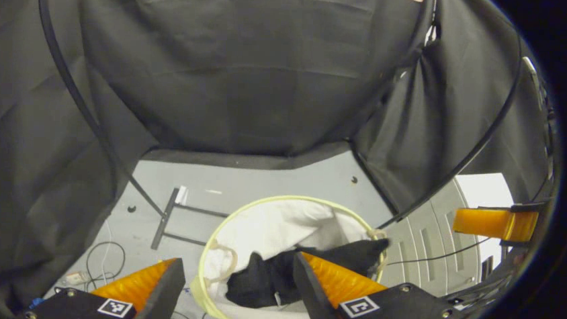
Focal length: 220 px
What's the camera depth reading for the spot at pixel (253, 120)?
Maybe 34 inches.
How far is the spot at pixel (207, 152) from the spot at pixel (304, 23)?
I'd say 31 inches.
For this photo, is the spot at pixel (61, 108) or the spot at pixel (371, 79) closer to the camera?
The spot at pixel (61, 108) is nearer.
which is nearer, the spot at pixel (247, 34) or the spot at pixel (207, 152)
Looks like the spot at pixel (247, 34).
